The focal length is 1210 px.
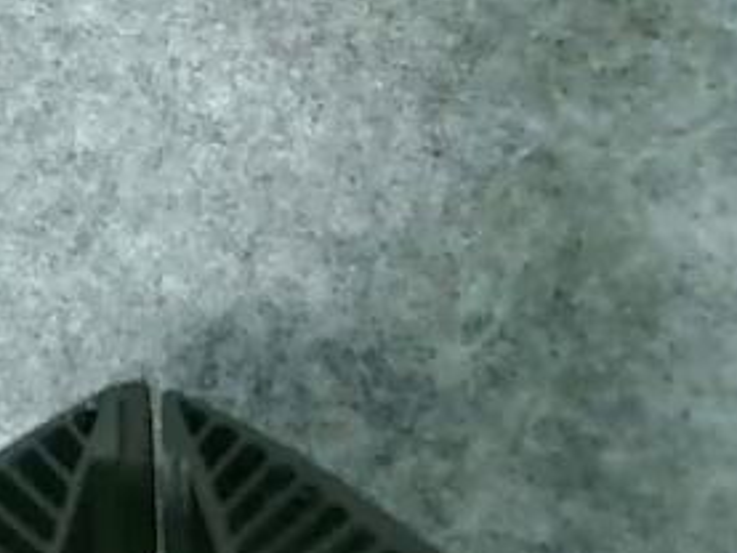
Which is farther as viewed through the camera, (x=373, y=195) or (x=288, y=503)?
(x=373, y=195)

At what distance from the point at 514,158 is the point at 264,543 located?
0.07 m

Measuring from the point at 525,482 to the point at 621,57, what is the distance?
57 millimetres

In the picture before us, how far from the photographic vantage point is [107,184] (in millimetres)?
151

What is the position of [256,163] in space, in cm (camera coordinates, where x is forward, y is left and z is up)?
(15.5, 1.4, 1.5)

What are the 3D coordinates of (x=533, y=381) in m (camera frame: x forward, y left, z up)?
(0.162, -0.021, -0.013)

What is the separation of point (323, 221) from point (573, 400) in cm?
4.0

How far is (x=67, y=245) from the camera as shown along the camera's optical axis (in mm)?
150

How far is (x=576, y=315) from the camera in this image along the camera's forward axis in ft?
0.54

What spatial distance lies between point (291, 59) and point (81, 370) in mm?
48

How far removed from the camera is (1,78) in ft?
0.49

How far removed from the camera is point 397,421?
158 millimetres

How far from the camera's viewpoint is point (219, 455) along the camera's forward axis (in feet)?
0.40

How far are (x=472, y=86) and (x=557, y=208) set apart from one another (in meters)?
0.02

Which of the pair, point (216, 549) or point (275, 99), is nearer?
point (216, 549)

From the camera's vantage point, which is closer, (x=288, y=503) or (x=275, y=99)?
(x=288, y=503)

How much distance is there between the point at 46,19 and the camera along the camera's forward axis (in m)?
0.15

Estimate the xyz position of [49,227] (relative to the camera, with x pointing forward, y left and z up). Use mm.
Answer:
(150, 40, 6)

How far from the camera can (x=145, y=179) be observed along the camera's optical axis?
0.498ft

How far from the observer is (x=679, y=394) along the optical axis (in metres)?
0.17

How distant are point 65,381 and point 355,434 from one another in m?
0.04
